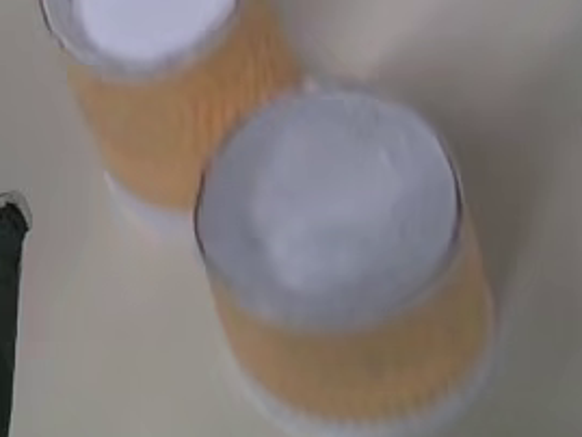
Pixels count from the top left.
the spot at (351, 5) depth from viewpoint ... 29.2 cm.
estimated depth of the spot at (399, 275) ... 17.1 cm.
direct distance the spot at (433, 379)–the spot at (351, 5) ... 13.8 cm.
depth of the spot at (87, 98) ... 21.1 cm.
